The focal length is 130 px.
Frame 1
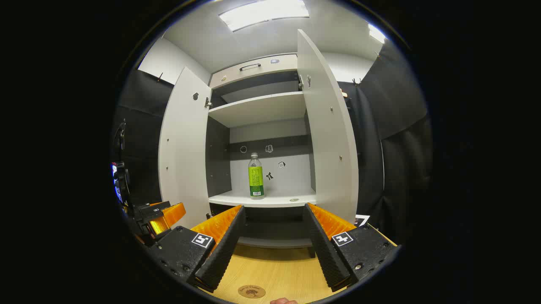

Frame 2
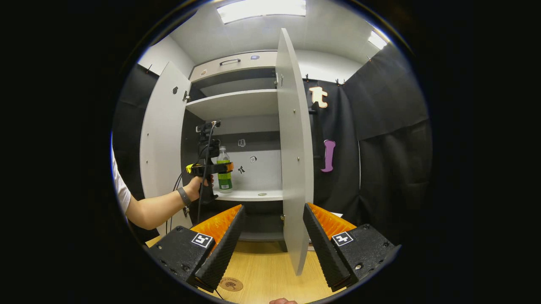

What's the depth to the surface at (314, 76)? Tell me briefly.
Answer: About 93.0 centimeters.
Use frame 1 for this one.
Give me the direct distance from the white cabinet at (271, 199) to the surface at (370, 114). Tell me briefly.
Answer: Roughly 118.4 centimeters in a straight line.
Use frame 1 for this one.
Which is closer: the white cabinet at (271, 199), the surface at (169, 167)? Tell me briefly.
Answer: The surface at (169, 167) is nearer.
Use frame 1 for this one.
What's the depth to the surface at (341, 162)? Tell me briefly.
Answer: Around 19.0 centimeters.
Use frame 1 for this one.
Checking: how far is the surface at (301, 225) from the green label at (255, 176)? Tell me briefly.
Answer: Around 36.2 centimeters.
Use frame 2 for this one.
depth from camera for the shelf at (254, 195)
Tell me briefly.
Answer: Somewhere near 48.7 centimeters.
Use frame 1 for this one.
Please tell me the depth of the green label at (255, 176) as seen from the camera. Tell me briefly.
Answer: The camera is 54.8 centimeters from the green label at (255, 176).
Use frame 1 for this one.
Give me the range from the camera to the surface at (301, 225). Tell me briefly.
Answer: 55.2 centimeters, roughly.
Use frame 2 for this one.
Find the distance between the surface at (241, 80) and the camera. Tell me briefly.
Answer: Roughly 52.2 centimeters from the viewpoint.
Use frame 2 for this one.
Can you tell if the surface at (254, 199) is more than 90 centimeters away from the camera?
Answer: no
